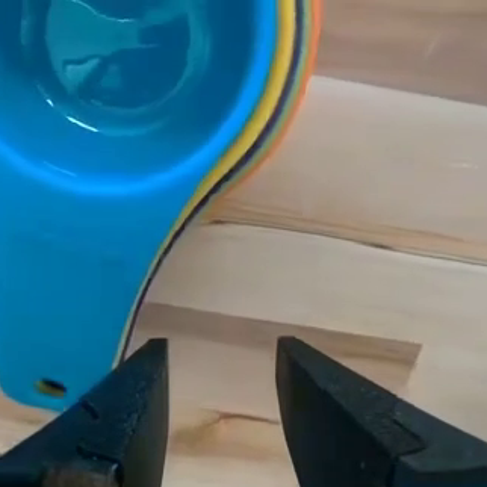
How should I move — left/right, up/down — so the gripper aims at the glossy blue measuring cup? A rough figure will do. Tell me briefly. -> I'd say 0.03 m to the left and 0.06 m up.
After a 0.1 m push forward along its pointing axis, is the end effector still shy of the glossy blue measuring cup? -> no
